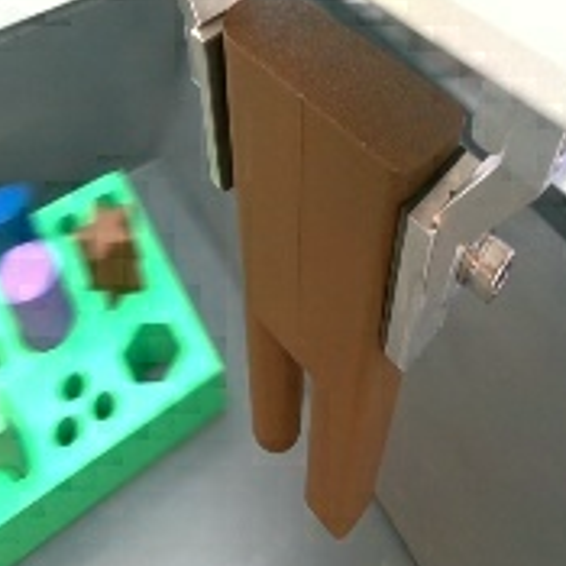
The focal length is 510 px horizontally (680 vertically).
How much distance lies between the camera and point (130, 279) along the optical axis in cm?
45.9

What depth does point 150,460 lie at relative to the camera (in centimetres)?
43.4

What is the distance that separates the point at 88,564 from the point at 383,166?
0.388m

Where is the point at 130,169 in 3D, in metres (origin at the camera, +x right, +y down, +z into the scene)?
(-0.183, -0.102, 0.622)

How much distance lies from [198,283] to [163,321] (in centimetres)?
9.2

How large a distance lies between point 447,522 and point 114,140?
47.1cm

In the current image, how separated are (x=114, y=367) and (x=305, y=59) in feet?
1.154

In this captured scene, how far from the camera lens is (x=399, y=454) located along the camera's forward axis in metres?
0.401

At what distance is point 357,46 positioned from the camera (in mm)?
125

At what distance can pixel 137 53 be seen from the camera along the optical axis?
581mm

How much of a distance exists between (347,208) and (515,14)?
0.051 m

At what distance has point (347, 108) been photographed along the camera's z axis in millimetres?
111

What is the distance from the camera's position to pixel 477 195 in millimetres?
99

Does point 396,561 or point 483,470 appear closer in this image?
point 483,470

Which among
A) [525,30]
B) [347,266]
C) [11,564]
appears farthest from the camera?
[11,564]

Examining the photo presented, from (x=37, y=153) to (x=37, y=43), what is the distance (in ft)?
0.278

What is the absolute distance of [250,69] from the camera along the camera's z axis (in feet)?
0.408

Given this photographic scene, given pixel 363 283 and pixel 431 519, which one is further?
pixel 431 519

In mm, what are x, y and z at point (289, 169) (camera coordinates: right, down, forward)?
(2, -21, 128)

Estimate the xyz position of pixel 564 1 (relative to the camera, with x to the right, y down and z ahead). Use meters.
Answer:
(0.037, -0.028, 0.067)

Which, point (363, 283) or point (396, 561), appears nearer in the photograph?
point (363, 283)

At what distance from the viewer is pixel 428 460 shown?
38.5cm

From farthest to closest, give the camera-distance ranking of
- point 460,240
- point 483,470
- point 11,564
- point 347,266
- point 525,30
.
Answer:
point 11,564 → point 483,470 → point 347,266 → point 460,240 → point 525,30
